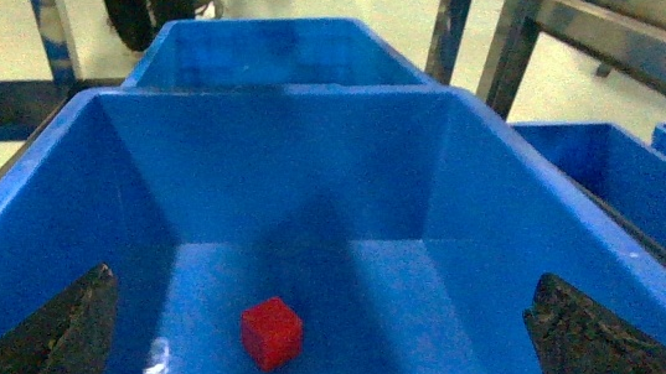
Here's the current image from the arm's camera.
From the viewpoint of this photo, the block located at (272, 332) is 0.377 meters away.
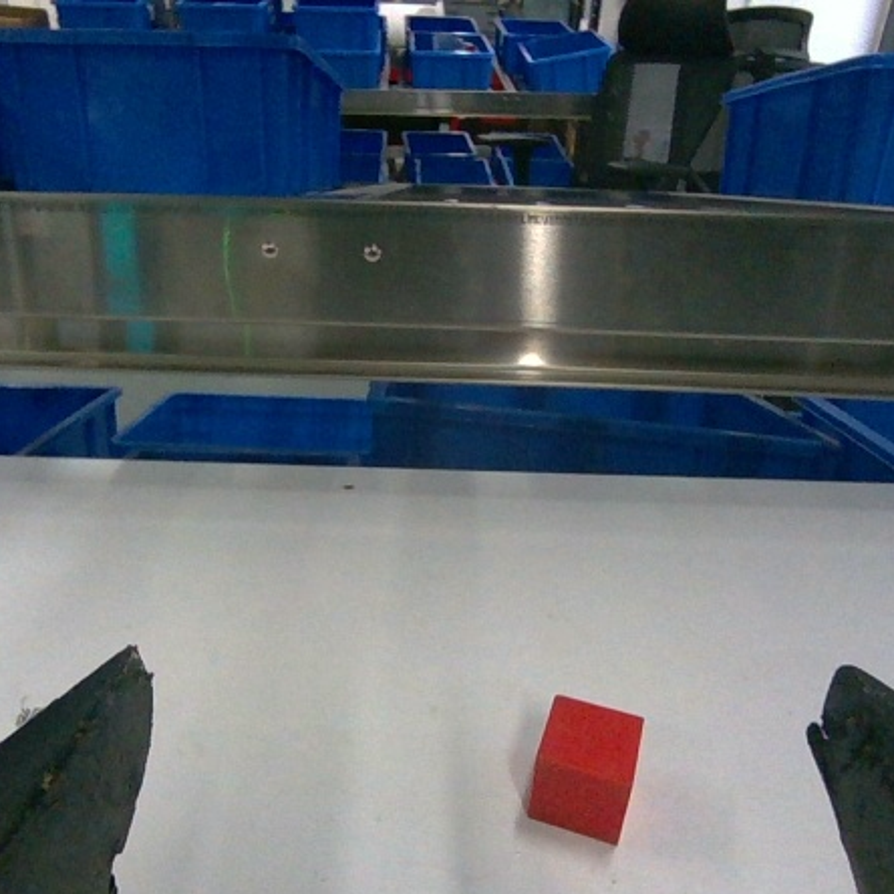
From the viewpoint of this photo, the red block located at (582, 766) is 0.291 meters away.
